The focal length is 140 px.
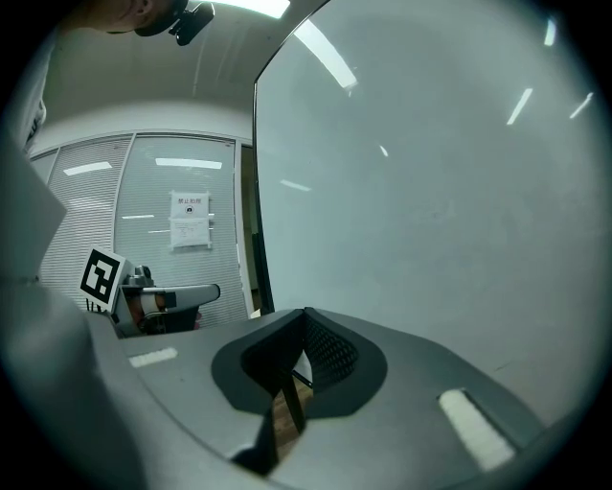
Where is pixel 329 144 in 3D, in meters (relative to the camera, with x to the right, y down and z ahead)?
(0.029, -0.121, 0.152)

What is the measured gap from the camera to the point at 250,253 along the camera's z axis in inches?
54.02

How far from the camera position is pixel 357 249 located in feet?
0.465

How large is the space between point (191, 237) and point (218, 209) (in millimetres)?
347

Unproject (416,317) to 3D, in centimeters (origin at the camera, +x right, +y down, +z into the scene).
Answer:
(9.6, 6.4, 10.1)

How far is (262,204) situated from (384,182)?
0.238 metres

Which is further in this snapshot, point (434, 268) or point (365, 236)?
point (365, 236)

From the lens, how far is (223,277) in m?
1.140

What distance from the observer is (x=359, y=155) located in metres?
0.127

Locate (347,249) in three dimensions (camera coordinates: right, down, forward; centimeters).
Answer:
(4.4, 0.5, 15.2)

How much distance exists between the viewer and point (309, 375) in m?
0.223

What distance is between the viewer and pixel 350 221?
14.5cm

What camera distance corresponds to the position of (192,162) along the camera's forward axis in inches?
40.97

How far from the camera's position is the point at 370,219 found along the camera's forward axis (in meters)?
0.129

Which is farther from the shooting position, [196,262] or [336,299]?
[196,262]

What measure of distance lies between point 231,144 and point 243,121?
43.7cm

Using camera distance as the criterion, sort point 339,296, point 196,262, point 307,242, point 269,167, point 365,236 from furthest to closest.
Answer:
point 196,262 > point 269,167 > point 307,242 > point 339,296 > point 365,236

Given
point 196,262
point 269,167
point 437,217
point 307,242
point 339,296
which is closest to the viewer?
point 437,217

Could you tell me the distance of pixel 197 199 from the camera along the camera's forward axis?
1058 millimetres

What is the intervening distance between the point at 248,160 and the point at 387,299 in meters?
1.783

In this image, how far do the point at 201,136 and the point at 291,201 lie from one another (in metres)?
1.716

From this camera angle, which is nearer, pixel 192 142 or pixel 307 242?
pixel 307 242

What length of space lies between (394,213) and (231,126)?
6.592 ft
